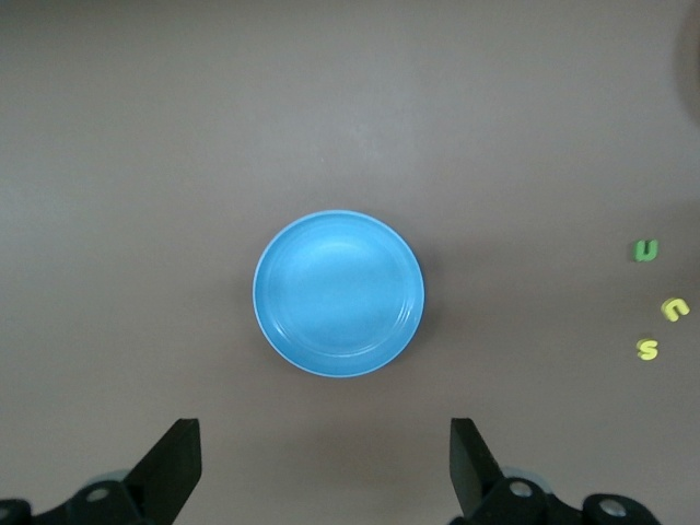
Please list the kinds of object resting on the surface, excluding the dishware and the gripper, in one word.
Letters
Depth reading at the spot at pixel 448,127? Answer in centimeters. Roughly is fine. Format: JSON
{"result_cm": 48}
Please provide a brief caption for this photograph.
Plate and letters on grey surface
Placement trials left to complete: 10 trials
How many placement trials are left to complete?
10 trials
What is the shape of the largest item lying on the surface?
Round
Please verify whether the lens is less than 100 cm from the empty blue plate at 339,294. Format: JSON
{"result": true}
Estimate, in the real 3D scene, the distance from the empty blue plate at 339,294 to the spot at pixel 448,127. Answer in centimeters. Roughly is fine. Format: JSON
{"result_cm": 23}
